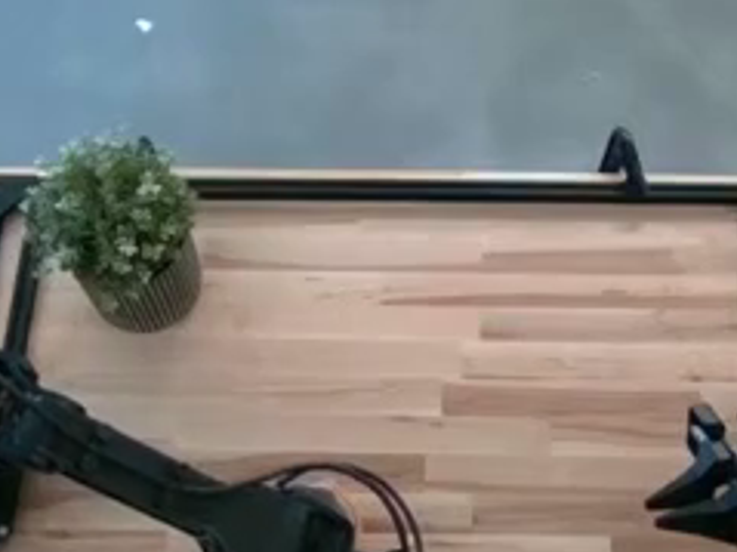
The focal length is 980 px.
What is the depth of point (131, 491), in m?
0.681
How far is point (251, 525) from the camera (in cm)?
71.4
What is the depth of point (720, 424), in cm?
88.3
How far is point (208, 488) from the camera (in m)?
0.709
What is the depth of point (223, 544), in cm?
70.3
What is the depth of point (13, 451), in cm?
65.6
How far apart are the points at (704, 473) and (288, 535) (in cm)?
37.7
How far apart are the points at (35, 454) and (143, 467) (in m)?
0.074
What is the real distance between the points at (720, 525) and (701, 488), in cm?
3.9
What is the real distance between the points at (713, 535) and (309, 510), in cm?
35.9
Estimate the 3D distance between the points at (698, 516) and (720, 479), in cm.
6.1
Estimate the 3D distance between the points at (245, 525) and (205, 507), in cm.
3.2
